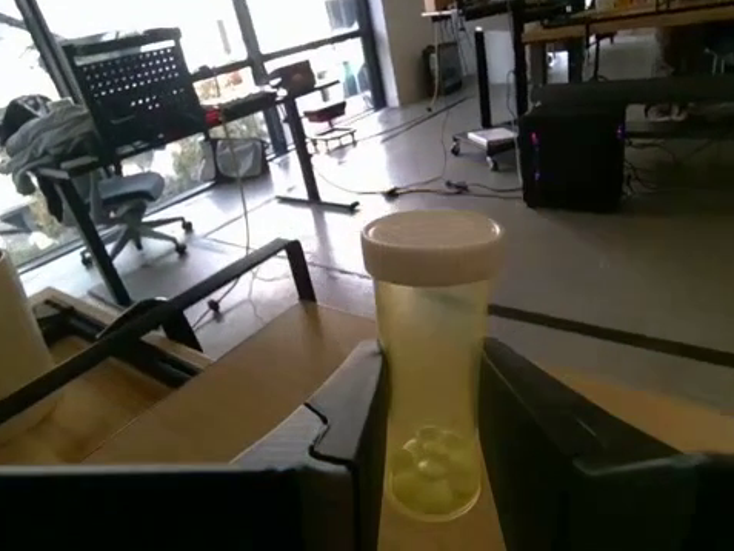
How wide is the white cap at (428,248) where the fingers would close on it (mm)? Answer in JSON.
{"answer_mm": 24}
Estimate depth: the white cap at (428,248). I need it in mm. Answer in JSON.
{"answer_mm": 82}
